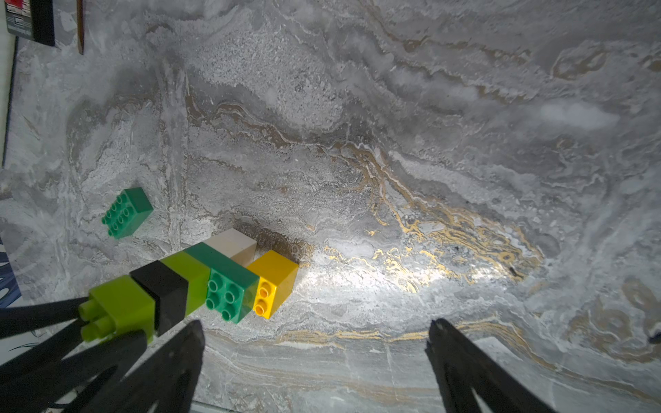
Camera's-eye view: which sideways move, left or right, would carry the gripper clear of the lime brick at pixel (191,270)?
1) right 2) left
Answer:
1
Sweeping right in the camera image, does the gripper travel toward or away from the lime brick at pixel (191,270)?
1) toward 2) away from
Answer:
2
